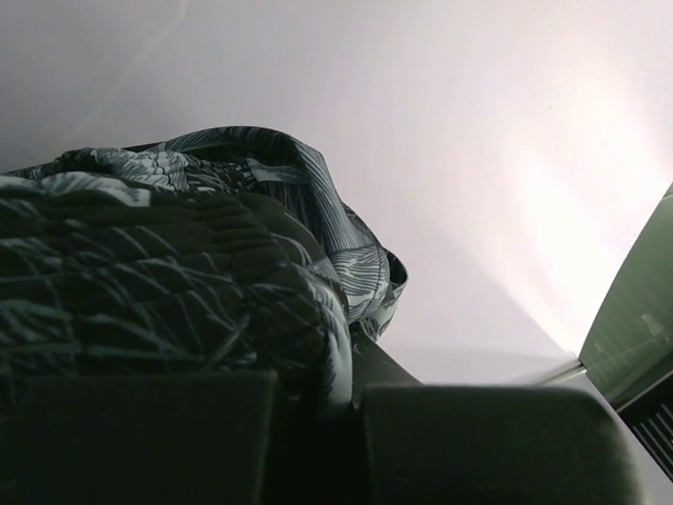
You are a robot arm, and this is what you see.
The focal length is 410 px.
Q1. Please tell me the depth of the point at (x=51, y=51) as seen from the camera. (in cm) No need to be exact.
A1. ~18 cm

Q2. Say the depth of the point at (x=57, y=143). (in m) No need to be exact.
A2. ~0.21 m

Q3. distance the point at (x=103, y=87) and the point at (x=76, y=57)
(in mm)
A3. ~17 mm

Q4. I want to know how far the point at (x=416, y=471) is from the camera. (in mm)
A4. ~35 mm

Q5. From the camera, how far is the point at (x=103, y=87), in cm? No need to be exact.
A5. ~20 cm

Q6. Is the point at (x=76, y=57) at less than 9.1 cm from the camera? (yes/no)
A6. No

